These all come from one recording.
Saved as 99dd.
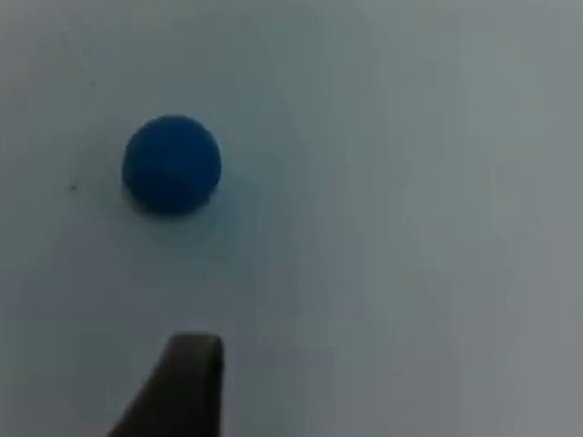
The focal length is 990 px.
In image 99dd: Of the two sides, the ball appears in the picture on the left.
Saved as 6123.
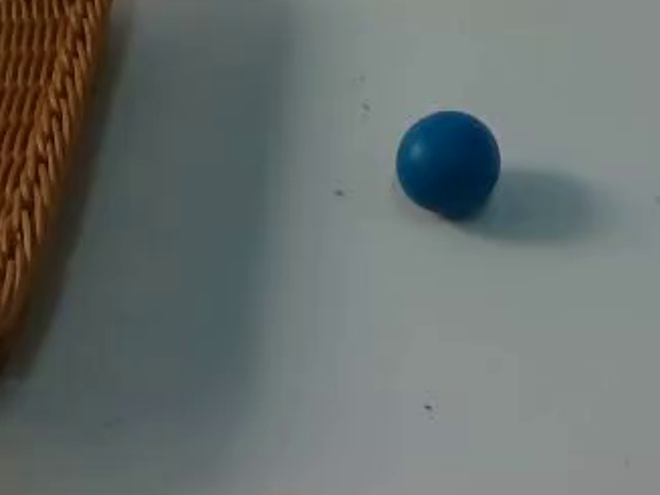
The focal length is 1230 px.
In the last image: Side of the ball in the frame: right.
